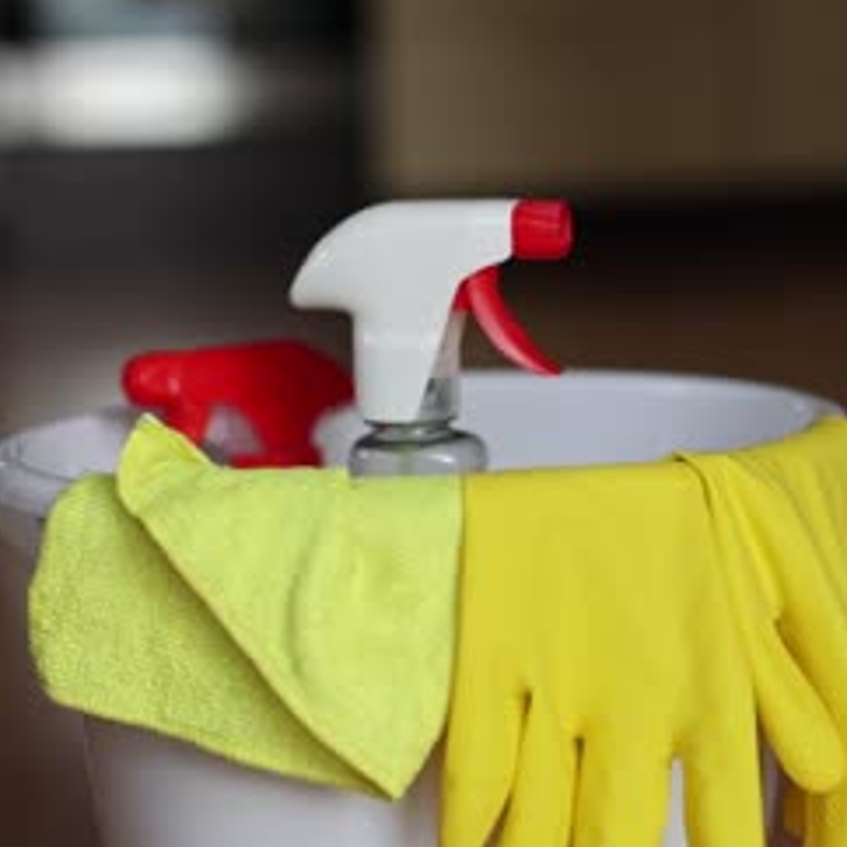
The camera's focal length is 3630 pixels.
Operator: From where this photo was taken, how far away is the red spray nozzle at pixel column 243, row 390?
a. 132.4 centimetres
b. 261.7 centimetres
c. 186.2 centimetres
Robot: a
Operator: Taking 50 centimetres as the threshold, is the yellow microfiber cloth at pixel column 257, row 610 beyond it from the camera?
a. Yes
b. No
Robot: a
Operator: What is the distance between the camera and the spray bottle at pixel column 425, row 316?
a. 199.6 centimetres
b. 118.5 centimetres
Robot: b
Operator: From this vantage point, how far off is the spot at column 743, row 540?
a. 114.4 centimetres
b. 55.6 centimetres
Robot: a
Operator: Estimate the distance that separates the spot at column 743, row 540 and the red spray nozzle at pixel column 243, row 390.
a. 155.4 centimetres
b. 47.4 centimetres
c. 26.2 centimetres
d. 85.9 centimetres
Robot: c
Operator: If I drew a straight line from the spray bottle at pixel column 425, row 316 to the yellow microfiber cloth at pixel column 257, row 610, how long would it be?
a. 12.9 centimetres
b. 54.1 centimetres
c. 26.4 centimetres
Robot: a
